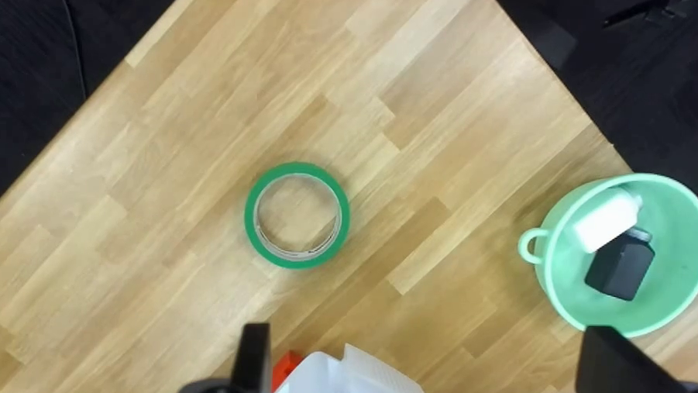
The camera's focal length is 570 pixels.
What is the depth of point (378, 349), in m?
0.596
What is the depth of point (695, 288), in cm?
53.5
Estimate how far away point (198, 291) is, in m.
0.571
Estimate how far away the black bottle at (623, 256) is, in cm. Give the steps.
Actual size ≈ 6.6 cm
Endpoints: (606, 294), (636, 230)
Apparent size = √((636 − 606)² + (294 − 230)²) = 71 px
Distance = focal length × actual size ÷ apparent size = 570 × 6.6 ÷ 71 = 53.0 cm
